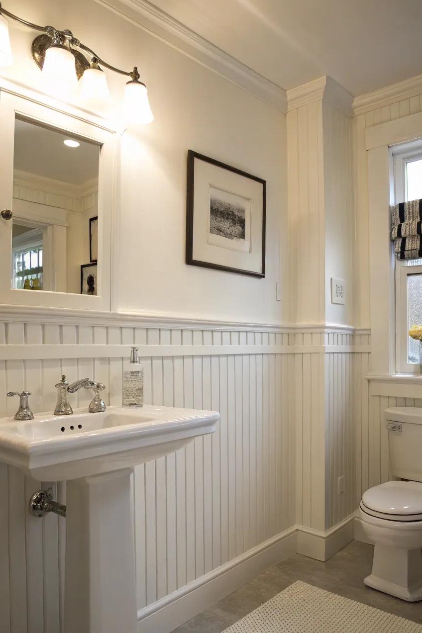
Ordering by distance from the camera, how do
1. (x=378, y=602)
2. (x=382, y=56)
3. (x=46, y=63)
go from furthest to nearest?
(x=382, y=56)
(x=378, y=602)
(x=46, y=63)

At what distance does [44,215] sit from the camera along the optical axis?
152cm

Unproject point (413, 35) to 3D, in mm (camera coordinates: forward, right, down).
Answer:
(2119, 892, -1236)

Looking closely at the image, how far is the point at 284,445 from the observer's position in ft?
8.06

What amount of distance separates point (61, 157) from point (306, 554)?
2.17 metres

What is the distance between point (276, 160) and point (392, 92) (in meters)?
0.74

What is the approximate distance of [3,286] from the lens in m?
1.38

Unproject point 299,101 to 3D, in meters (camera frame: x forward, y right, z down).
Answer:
(2.56, 0.47, -1.14)

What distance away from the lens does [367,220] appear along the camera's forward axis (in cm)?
271

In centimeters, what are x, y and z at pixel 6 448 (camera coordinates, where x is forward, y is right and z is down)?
(103, -45, 29)

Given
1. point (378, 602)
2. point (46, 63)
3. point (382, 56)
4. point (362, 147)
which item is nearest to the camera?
point (46, 63)

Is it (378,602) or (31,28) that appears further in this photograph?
(378,602)

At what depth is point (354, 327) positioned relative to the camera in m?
2.66

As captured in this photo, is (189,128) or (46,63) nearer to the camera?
(46,63)

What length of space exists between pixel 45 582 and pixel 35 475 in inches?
26.3

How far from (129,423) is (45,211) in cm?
73

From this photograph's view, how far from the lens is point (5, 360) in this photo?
139 centimetres

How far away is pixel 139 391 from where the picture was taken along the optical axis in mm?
1629

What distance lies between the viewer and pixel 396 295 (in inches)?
103

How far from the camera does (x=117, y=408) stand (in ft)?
5.21

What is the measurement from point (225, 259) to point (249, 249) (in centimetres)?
19

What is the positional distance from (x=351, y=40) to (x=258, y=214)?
85 cm

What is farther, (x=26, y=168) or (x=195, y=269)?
(x=195, y=269)
